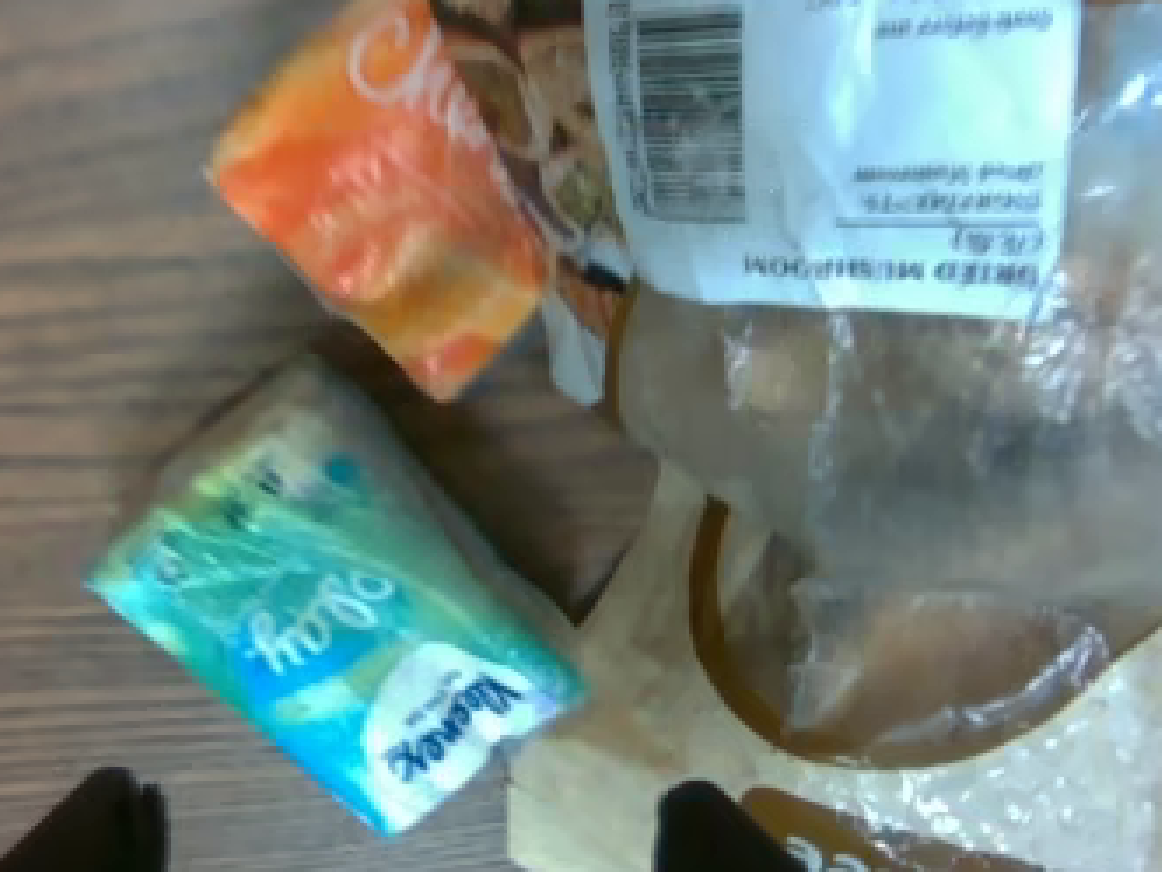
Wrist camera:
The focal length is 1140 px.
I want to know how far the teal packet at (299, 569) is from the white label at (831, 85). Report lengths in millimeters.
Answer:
Roughly 107 mm
